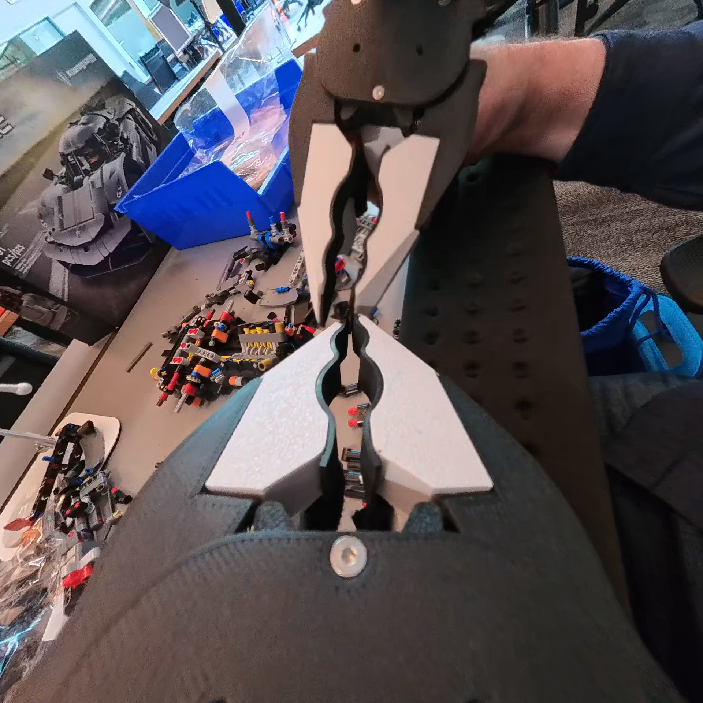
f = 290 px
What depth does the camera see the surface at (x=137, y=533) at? I'd estimate 5.6 cm.
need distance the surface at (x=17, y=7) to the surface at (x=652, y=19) Around 743.9 cm, point to point.
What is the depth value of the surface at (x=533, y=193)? Somewhere near 20.9 cm.
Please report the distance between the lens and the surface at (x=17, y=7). It's about 413.1 cm away.
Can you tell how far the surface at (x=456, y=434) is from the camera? Its depth is about 7.5 cm.
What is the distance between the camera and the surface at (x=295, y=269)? 32.0 cm or so.
